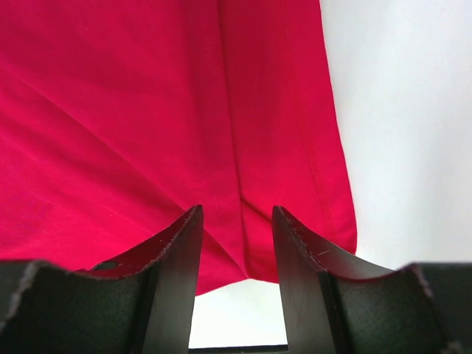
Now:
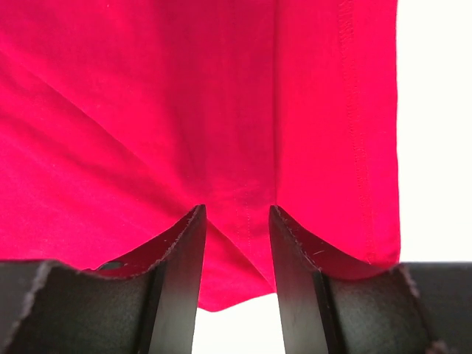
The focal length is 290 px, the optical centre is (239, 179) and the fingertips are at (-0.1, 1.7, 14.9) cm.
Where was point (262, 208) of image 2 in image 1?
[228, 197]
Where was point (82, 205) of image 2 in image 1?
[75, 198]
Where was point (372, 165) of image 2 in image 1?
[321, 157]
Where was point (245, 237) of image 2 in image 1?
[215, 224]
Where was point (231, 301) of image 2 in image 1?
[209, 286]
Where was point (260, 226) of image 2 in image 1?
[227, 213]
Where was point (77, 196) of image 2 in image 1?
[70, 190]
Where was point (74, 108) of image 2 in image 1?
[65, 114]
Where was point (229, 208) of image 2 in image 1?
[200, 198]
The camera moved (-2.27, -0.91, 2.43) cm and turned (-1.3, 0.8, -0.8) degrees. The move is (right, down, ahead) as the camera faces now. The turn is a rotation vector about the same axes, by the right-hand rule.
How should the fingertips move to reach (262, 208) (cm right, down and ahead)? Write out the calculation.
In image 1: (228, 197)
Lens distortion: small
Corrected for the turn = (228, 197) rotated by (1.3, -0.8, 0.8) degrees = (224, 190)
Disparity in x = 224 - 262 = -38 px
Pixels from centre = 224 - 239 = -15 px
Depth = (focal length * move right - pixels from centre * move ahead) / disparity = (290 * (-2.27) - (-15) * 2.43) / (-38) = (-658.3 - (-36.45)) / (-38) = -621.85 / (-38) = 16.4 cm
Right of the camera = (x - centre x) * depth / focal length = (262 - 239) * 16.4 / 290 = 1.3 cm
Down from the camera = (y - centre y) * depth / focal length = (208 - 179) * 16.4 / 290 = 1.6 cm
Offset = (right, down, depth) - fingertips = (1.3, 1.6, 16.4) - (-0.1, 1.7, 14.9) = (1.4, -0.1, 1.5) cm
Would the fingertips close on that exact spot? maybe
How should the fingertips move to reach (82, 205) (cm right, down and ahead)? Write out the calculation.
In image 1: (75, 198)
Lens distortion: small
Corrected for the turn = (75, 198) rotated by (1.3, -0.8, 0.8) degrees = (70, 189)
Disparity in y = 189 - 205 = -16 px
Pixels from centre = 189 - 179 = 10 px
Depth = (focal length * move down - pixels from centre * move ahead) / disparity = (290 * (-0.91) - 10 * 2.43) / (-16) = (-263.9 - 24.3) / (-16) = -288.2 / (-16) = 18.0 cm
Right of the camera = (x - centre x) * depth / focal length = (82 - 239) * 18.0 / 290 = -9.7 cm
Down from the camera = (y - centre y) * depth / focal length = (205 - 179) * 18.0 / 290 = 1.6 cm
Offset = (right, down, depth) - fingertips = (-9.7, 1.6, 18.0) - (-0.1, 1.7, 14.9) = (-9.6, -0.1, 3.1) cm
Would the fingertips close on that exact spot? no
